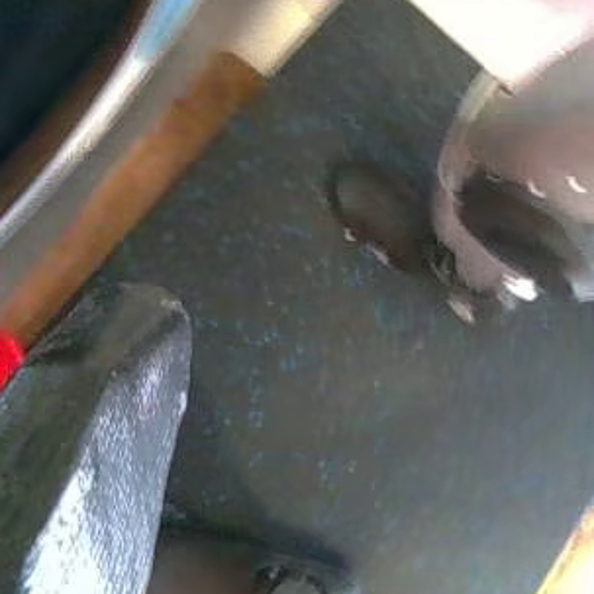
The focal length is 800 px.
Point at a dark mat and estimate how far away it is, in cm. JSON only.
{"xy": [336, 373], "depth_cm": 70.5}
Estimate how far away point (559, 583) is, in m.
0.77
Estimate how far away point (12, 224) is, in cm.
65.1
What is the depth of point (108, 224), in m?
0.73
